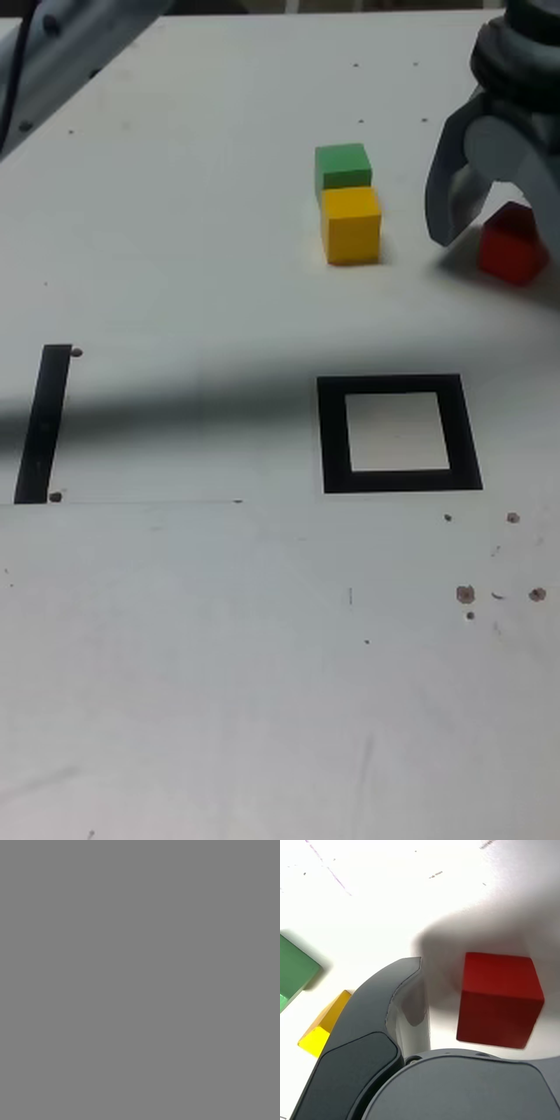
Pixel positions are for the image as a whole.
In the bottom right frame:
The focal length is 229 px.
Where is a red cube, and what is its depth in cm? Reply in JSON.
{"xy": [500, 1001], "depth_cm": 11.4}
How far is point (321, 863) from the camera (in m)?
0.13
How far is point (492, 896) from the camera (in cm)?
12.2
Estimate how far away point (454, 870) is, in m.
0.12
